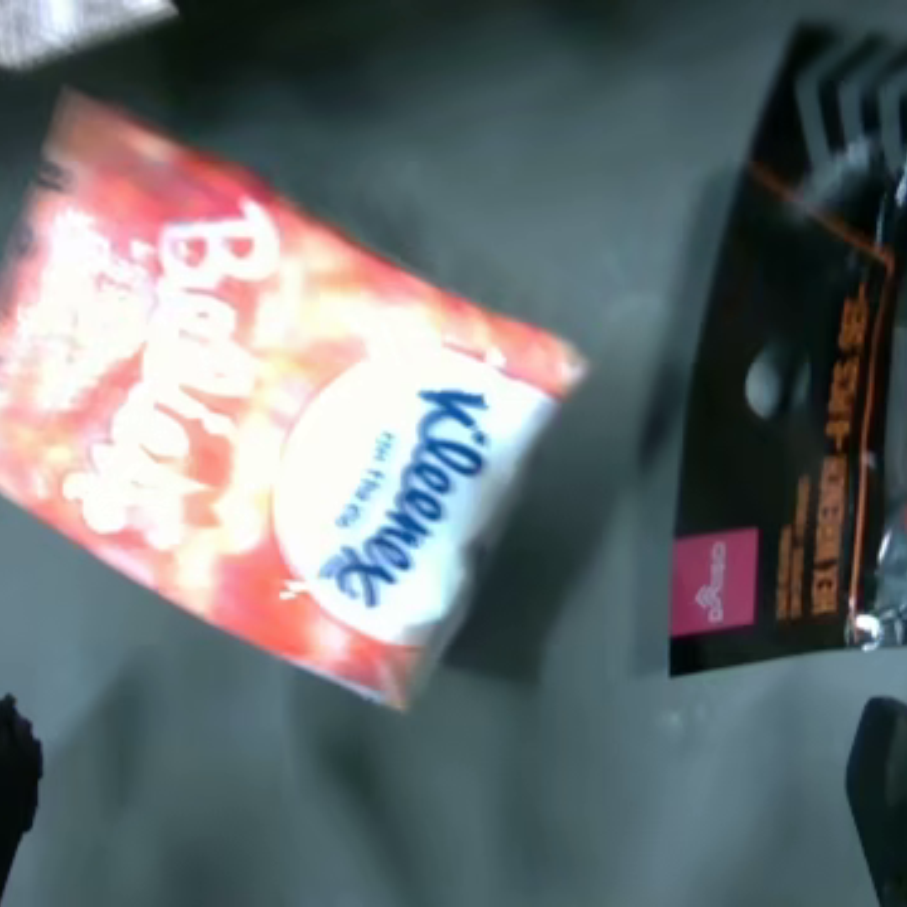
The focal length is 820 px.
The horizontal and vertical correction to target the red packet at 253,411 is 3 cm to the left and 2 cm up.
For the fingertips to be even with the red packet at 253,411, the arm must advance 4 cm.
